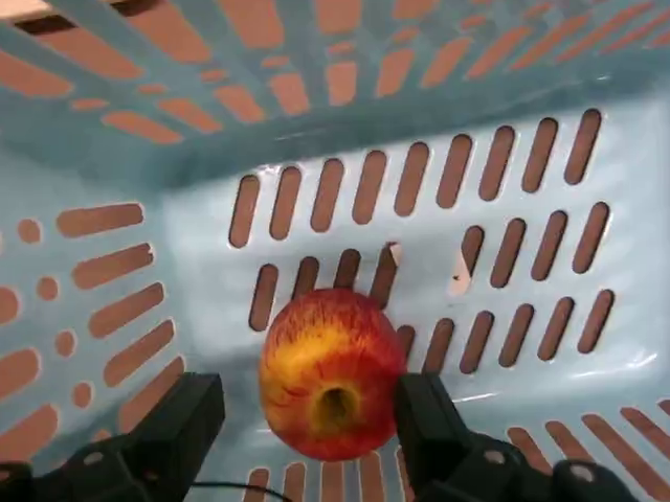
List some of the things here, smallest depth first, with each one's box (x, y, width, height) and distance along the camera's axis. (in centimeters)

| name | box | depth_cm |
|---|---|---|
| red apple | [260, 289, 146, 172] | 15.9 |
| light blue plastic basket | [0, 0, 670, 502] | 19.2 |

